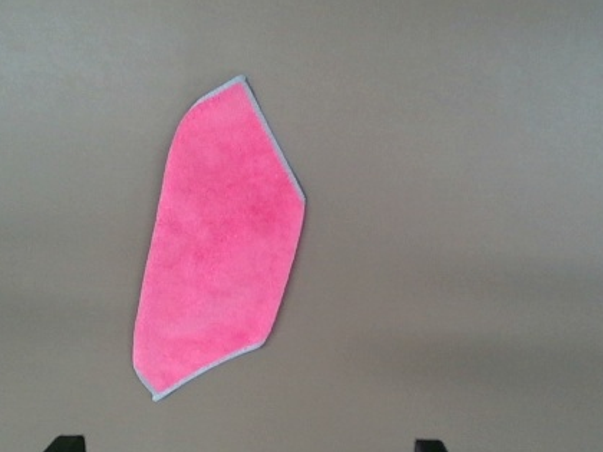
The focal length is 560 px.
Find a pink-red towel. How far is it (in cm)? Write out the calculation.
Position in the image: (228, 218)
Edge pixels: (197, 375), (253, 95)
Size in the image = sqrt((253 - 197)^2 + (375 - 95)^2) = 286 px
True size: about 28.6 cm
Distance = focal length * true size / size in the image = 560 * 28.6 / 286 = 56.0 cm
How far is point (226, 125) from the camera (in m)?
0.52
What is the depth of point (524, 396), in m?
0.57
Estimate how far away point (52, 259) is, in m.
0.55
